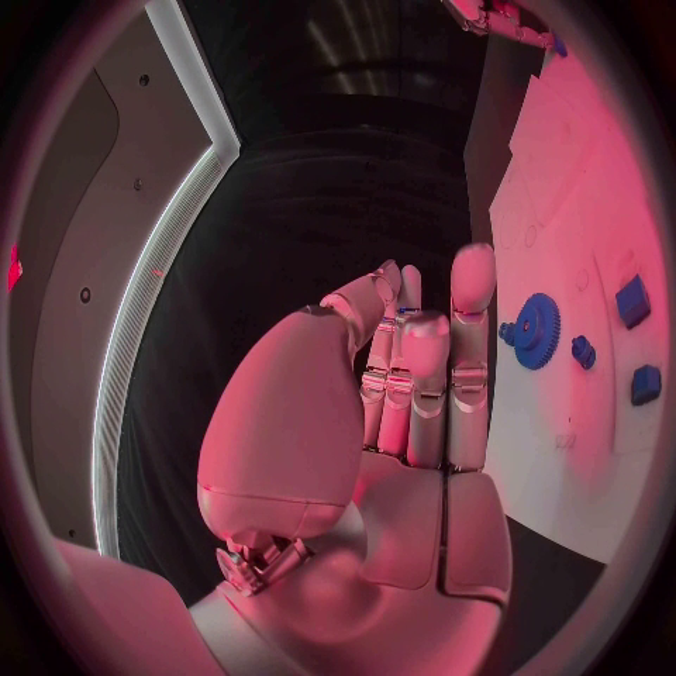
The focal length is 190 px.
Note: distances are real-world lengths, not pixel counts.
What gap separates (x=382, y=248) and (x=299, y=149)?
0.871 metres

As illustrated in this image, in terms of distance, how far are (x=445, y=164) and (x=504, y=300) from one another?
36.80 inches

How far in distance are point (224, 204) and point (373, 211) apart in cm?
104.4

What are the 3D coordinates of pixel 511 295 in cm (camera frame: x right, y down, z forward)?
(21.7, -4.5, 18.6)

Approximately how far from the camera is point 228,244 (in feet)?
3.011

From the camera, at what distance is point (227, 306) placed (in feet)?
2.595

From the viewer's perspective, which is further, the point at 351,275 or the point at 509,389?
the point at 351,275

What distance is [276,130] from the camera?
3.594 ft

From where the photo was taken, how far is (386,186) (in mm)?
786

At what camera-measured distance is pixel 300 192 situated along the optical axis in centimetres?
89.5

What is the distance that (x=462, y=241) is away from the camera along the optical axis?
643 millimetres

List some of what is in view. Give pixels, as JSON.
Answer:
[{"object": "gear", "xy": [535, 328]}]

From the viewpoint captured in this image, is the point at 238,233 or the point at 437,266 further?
the point at 238,233

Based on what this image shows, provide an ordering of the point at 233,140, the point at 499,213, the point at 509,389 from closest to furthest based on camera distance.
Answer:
the point at 509,389 < the point at 499,213 < the point at 233,140

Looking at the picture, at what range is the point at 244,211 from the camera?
0.971 metres

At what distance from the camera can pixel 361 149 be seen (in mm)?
869

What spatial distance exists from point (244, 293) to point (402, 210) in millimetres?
748

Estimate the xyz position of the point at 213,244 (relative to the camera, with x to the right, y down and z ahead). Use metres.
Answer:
(-0.772, -0.460, 0.961)
